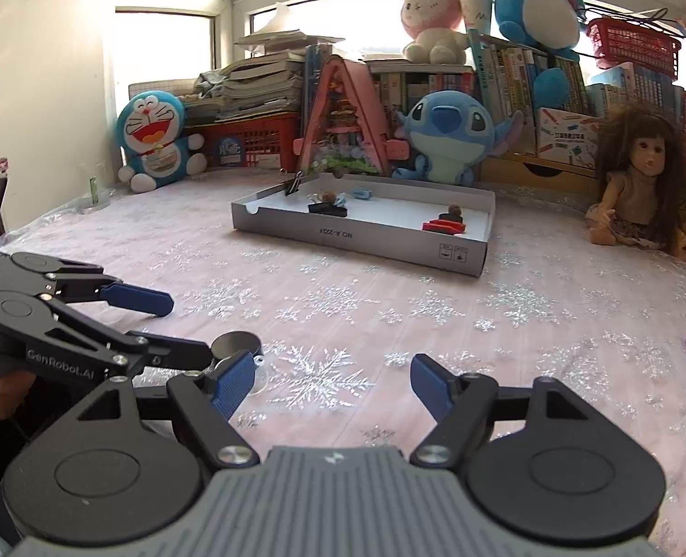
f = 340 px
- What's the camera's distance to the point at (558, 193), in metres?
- Estimated at 0.509 metres.
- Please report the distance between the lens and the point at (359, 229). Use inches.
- Roughly 13.4 inches.
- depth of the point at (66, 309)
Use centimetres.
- Depth: 13.7 centimetres.
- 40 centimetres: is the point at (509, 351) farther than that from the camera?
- no
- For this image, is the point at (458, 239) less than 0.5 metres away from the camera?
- yes
